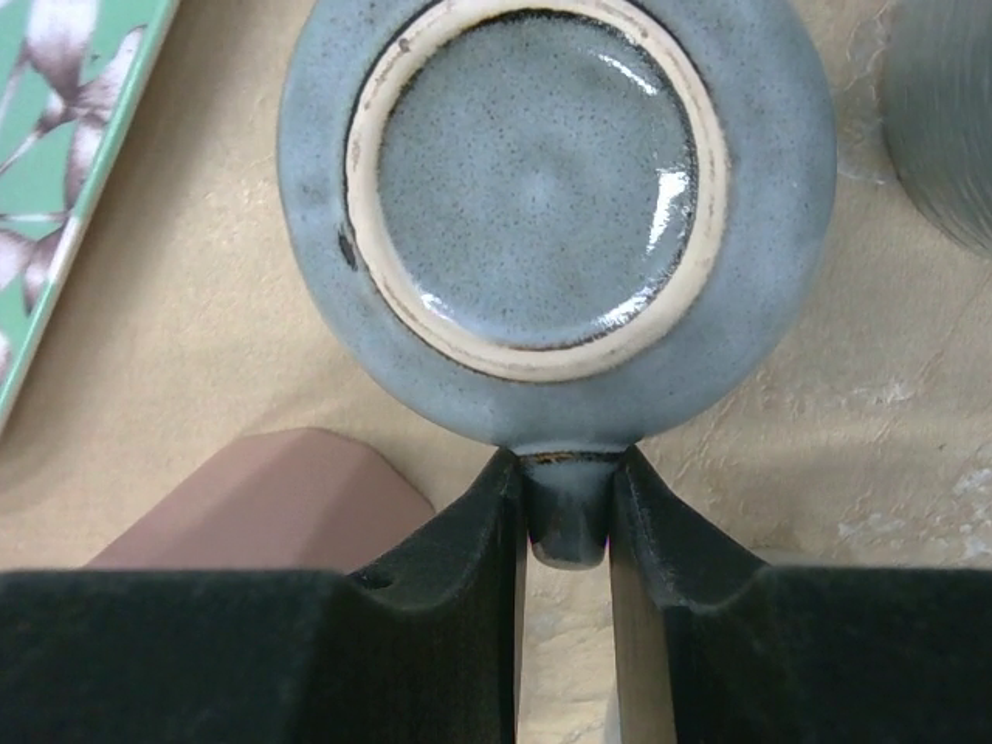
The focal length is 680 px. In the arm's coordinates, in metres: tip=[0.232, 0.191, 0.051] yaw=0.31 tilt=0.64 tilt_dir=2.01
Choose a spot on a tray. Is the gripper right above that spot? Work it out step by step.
Tray: at (28, 68)
Spot straight below the gripper: (569, 451)
Gap right in the image ≈ -0.141 m
Gap up in the image ≈ 0.087 m
Image right, in the arm's axes = (cos(yaw), sin(yaw)) = (cos(0.31), sin(0.31)) = (0.952, 0.305)
Image up, in the arm's axes = (-sin(yaw), cos(yaw)) = (-0.305, 0.952)
Move = gap right · image right + gap up · image up = -0.141 · (0.952, 0.305) + 0.087 · (-0.305, 0.952) = (-0.161, 0.040) m
Goal = tip + move = (0.232, 0.191) + (-0.161, 0.040) = (0.071, 0.231) m
Length of the move = √((-0.161)² + 0.040²) = 0.166 m
Lined up (within 0.02 m)? 0.166 ≥ 0.02, so no
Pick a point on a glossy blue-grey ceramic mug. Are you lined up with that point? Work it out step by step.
Glossy blue-grey ceramic mug: at (557, 155)
Spot straight below the gripper: (569, 451)
Gap right in the image ≈ 0.003 m
Gap up in the image ≈ 0.060 m
Image right, in the arm's axes = (cos(yaw), sin(yaw)) = (cos(0.31), sin(0.31)) = (0.952, 0.305)
Image up, in the arm's axes = (-sin(yaw), cos(yaw)) = (-0.305, 0.952)
Move = gap right · image right + gap up · image up = 0.003 · (0.952, 0.305) + 0.060 · (-0.305, 0.952) = (-0.015, 0.058) m
Goal = tip + move = (0.232, 0.191) + (-0.015, 0.058) = (0.217, 0.249) m
Length of the move = √((-0.015)² + 0.058²) = 0.060 m
Lined up (within 0.02 m)? 0.060 ≥ 0.02, so no
